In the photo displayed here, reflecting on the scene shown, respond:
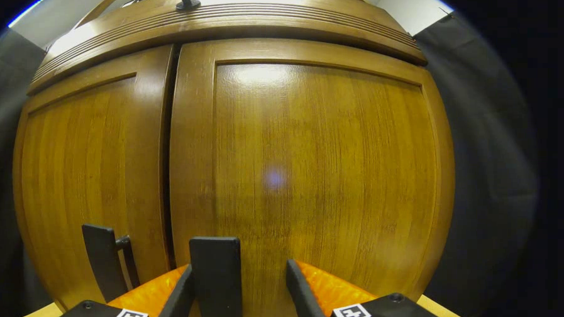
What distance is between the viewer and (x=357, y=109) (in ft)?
0.469

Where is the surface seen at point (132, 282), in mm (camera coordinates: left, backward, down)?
(110, -95, 109)

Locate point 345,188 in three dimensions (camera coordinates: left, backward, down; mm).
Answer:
(-45, -135, 22)

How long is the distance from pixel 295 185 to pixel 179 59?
141mm

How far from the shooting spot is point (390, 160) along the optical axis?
14.4 centimetres

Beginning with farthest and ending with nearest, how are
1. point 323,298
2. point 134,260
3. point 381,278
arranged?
point 381,278, point 134,260, point 323,298

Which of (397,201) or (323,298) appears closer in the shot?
(323,298)

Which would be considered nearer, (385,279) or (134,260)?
(134,260)

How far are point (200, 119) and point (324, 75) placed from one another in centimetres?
9.9

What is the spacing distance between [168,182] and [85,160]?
88 millimetres

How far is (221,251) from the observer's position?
0.100 metres

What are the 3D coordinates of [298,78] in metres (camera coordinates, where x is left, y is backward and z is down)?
(-0.015, -0.139, -0.066)

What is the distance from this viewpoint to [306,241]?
0.416ft

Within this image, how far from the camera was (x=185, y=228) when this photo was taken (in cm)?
11.5

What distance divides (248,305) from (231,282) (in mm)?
49

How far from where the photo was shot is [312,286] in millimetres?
92

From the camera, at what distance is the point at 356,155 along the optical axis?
0.139 metres

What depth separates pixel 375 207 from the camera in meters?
0.137

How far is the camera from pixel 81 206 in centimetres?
10.2

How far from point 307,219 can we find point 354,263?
0.196 ft

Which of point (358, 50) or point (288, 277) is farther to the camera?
point (358, 50)

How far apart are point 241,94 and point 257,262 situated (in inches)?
5.20

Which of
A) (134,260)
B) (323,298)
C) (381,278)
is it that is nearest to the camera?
(323,298)
